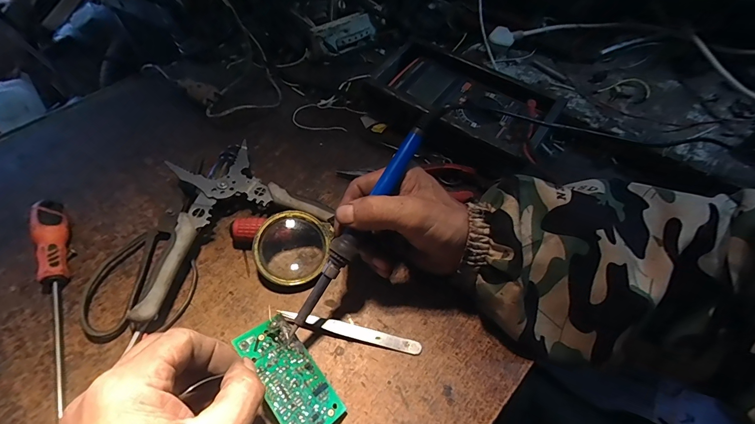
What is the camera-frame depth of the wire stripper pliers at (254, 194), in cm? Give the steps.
Opposite edges: (129, 320), (325, 210)
Physical size across the view: about 22.3 cm
Apparent size = sqrt((325 - 129)^2 + (320 - 210)^2) = 225 px
Focal length: about 350 px
Distance from the camera = focal length * physical size / apparent size = 350 * 22.3 / 225 = 34.7 cm
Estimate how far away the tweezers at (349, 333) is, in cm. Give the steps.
Opposite edges: (277, 311), (422, 350)
Physical size across the view: about 12.4 cm
Apparent size = sqrt((422 - 277)^2 + (350 - 311)^2) = 150 px
Distance from the camera = focal length * physical size / apparent size = 350 * 12.4 / 150 = 28.9 cm
